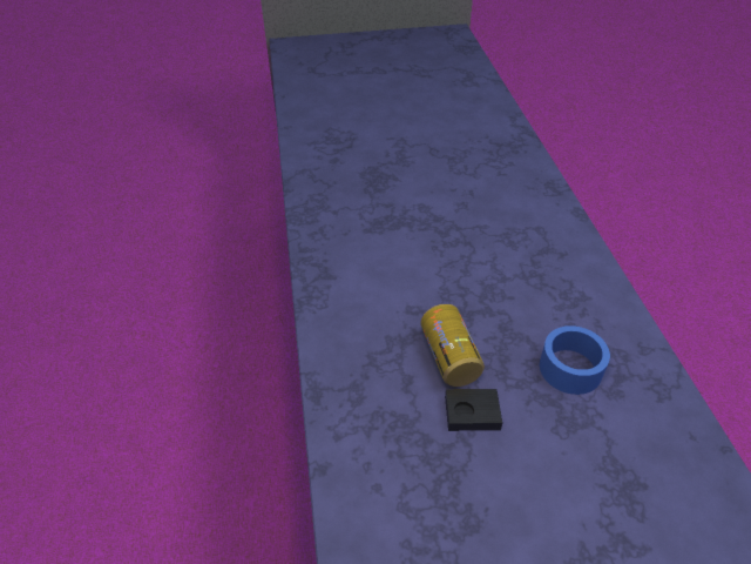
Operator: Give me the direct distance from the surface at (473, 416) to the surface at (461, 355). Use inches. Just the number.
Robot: 4
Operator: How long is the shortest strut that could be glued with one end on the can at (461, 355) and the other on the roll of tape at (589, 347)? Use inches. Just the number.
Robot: 4
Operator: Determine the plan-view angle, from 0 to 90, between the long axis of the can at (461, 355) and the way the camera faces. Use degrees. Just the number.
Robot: 14
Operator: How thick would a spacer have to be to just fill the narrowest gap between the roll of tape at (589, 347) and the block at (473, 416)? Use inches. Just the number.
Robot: 3
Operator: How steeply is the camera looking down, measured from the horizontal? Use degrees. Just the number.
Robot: 45
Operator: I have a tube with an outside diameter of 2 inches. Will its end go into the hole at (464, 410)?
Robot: nope
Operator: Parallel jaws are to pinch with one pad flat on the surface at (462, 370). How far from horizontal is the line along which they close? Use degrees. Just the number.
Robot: 1
